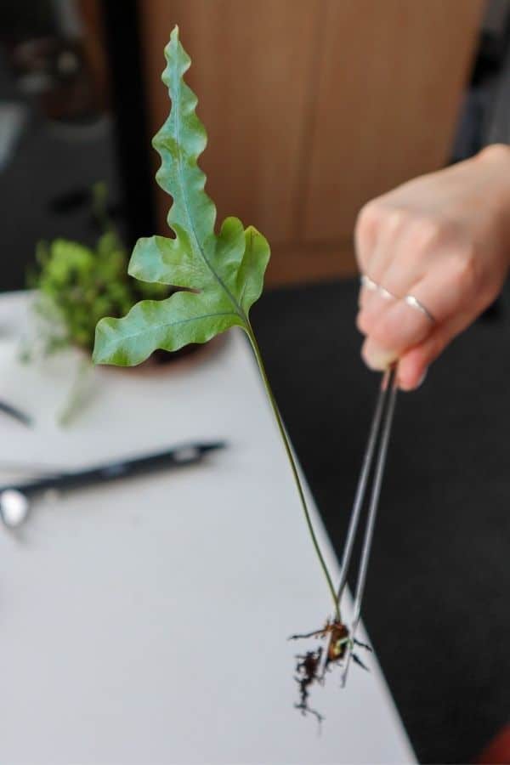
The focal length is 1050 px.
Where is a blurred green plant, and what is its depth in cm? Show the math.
Pixel: (83, 285)
Endpoints: (44, 354), (105, 188)
Apparent span = √((105 − 44)² + (354 − 188)²) = 177 px
True span ≈ 12.6 cm
Depth = focal length × true span ÷ apparent span = 1050 × 12.6 ÷ 177 = 74.7 cm
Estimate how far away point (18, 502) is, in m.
0.622
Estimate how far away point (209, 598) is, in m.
0.586
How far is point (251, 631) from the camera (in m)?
0.572
